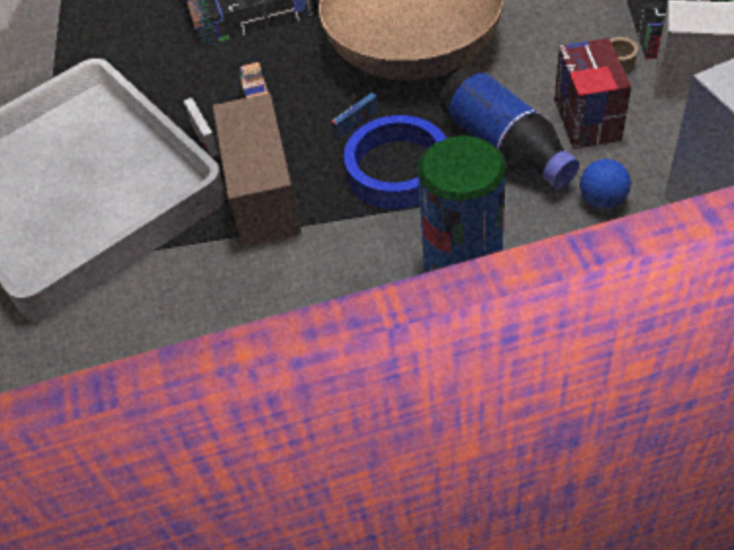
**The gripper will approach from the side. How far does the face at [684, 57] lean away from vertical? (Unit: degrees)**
0

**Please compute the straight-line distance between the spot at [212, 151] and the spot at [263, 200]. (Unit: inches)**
5.3

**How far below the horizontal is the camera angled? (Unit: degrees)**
52

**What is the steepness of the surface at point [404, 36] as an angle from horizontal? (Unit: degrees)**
0

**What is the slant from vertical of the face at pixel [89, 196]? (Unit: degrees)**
90

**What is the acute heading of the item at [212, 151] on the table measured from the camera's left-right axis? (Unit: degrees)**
64

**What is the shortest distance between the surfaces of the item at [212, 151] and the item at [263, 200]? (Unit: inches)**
0.3

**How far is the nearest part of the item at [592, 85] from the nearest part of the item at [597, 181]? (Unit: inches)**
1.8

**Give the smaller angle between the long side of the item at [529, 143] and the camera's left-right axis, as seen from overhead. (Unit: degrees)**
54

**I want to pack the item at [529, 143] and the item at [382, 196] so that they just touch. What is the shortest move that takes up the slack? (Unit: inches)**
0.8

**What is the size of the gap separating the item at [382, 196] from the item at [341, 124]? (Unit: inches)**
0.9

